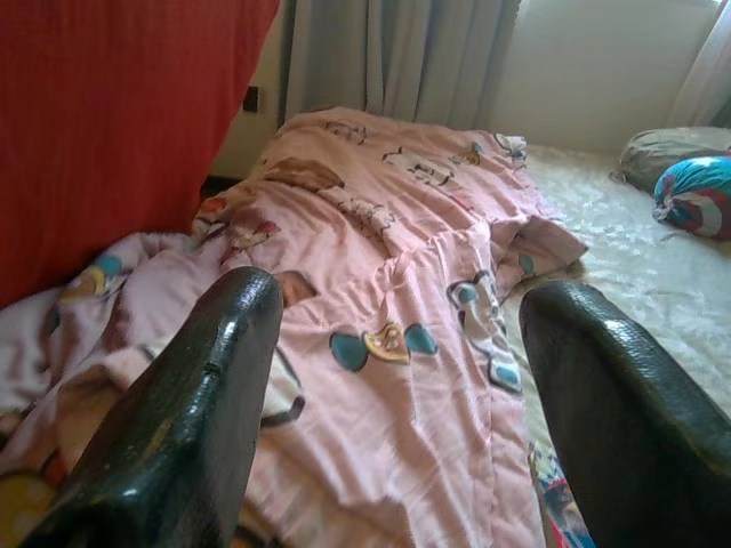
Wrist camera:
Tell me the distance from the viewpoint to the spot at pixel column 493, row 233. (in metres) It's roughly 0.764m from the lens.
So which is further, the spot at pixel column 571, row 268 or the spot at pixel column 495, row 432? The spot at pixel column 571, row 268 is more distant.
How far is the spot at pixel column 118, row 296 away from the spot at pixel column 571, row 268 (metres)? Roughly 0.752m in a straight line.
I'm checking: the spot at pixel column 63, row 227 further than 0.2m from the camera? Yes
